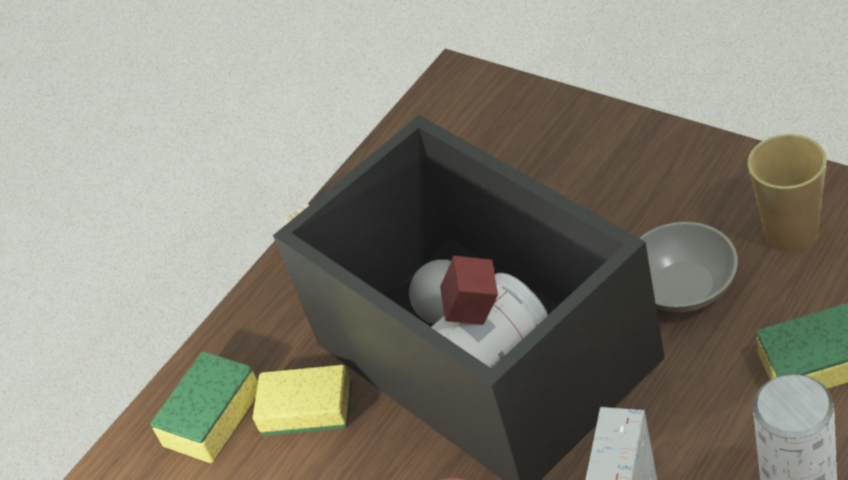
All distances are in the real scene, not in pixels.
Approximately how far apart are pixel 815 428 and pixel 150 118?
1.976 meters

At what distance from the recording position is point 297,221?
4.961 ft

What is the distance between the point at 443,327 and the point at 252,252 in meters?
1.267

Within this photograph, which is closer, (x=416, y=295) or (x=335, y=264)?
(x=335, y=264)

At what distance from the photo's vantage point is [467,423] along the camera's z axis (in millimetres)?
1436

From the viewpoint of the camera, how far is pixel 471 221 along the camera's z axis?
1.618m

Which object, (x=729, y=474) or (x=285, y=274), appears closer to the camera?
(x=729, y=474)

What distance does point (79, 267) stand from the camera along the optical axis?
9.144ft

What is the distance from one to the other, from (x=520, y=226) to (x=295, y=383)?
0.273m

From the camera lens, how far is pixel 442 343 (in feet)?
4.493

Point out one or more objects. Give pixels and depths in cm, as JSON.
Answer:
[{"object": "bowl", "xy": [689, 265], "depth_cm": 158.8}, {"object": "block", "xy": [468, 290], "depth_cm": 144.8}]

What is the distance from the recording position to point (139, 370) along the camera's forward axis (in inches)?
101.91

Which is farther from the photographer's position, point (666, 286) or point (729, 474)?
point (666, 286)

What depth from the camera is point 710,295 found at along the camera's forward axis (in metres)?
1.553

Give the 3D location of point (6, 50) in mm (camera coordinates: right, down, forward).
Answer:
(-876, -398, 3283)

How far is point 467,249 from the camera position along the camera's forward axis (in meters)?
1.670

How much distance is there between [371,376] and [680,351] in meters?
0.306

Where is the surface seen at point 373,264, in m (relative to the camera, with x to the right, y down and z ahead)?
(-0.052, 0.025, 1.612)
